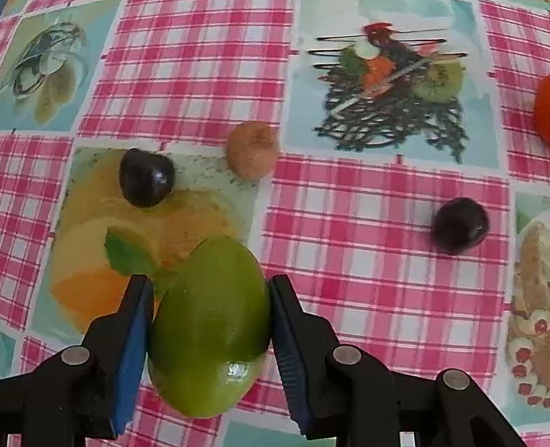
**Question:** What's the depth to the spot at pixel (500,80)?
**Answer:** 176 mm.

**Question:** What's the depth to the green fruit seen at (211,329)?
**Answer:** 93 mm.

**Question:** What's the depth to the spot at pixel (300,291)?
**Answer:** 167 mm.

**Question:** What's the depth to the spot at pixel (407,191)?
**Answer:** 171 mm.

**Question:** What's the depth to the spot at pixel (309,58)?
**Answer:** 193 mm.

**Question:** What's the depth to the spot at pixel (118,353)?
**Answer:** 73 mm.

